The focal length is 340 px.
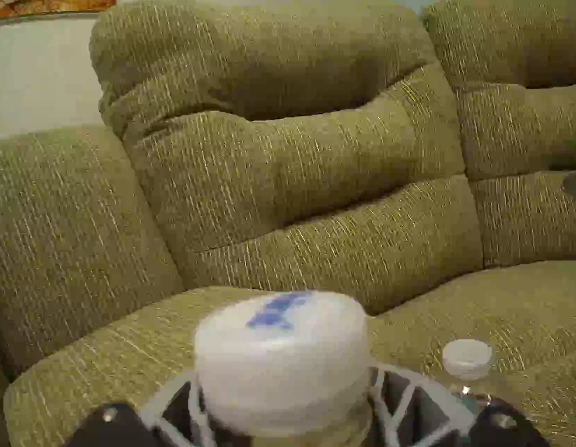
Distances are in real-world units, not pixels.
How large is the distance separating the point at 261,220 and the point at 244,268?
0.089 meters

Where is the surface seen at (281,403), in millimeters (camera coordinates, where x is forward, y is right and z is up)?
(77, -2, -43)

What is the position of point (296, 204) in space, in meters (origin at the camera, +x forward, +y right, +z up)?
(0.616, 0.015, 0.037)

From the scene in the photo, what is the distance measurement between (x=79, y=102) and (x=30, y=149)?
1.140 ft

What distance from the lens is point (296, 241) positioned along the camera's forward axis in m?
0.597

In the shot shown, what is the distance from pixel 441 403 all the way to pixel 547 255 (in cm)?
78.0

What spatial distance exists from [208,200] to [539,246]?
68.4 cm

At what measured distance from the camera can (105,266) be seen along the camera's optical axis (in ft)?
1.692

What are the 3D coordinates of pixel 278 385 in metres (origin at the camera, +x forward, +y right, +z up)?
(0.077, -0.003, -0.038)

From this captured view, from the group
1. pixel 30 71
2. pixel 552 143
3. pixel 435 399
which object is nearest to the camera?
pixel 435 399

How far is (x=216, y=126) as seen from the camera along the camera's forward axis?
0.569 metres

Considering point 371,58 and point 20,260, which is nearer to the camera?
point 20,260

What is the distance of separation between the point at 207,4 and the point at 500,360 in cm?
73.2

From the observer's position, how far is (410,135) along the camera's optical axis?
67.6cm

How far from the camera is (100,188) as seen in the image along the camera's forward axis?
55.1 cm

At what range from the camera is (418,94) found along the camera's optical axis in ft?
2.320

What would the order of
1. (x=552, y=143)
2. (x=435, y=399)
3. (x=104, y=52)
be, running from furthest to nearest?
(x=552, y=143), (x=104, y=52), (x=435, y=399)

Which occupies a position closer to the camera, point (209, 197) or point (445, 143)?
point (209, 197)

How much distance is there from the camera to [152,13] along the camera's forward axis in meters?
0.553

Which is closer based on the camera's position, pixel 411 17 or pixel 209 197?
pixel 209 197

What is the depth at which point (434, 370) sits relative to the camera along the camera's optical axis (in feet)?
1.260

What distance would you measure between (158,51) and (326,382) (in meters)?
0.615

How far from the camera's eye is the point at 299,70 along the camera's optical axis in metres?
0.646
